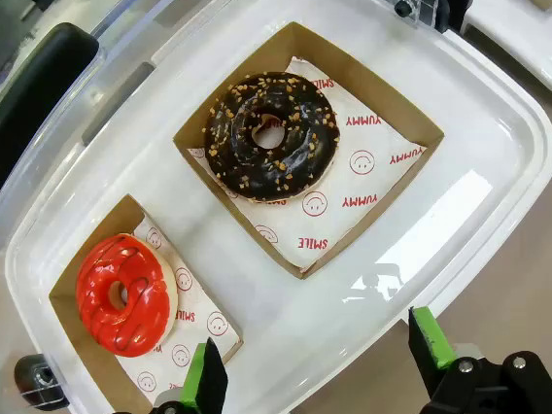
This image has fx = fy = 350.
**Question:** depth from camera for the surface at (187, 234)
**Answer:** 26.3 centimetres

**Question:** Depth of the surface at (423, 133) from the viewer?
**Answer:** 22.7 centimetres

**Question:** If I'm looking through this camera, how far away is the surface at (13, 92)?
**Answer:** 6.6 centimetres

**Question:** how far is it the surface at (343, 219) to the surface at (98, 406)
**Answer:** 25.1 centimetres

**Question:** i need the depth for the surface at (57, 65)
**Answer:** 6.7 centimetres

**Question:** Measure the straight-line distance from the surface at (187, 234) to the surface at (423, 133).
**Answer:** 18.8 centimetres

